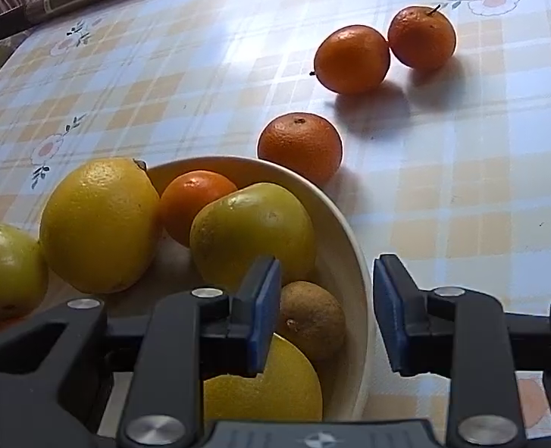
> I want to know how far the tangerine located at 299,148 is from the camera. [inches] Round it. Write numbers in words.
Nine inches.
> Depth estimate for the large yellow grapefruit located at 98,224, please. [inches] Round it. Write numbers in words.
Nine inches.
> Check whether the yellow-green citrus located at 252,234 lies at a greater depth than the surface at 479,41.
No.
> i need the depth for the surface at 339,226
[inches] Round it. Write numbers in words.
Eight inches.
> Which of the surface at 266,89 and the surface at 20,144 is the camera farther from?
The surface at 20,144.
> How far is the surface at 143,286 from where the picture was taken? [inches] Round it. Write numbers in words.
Ten inches.
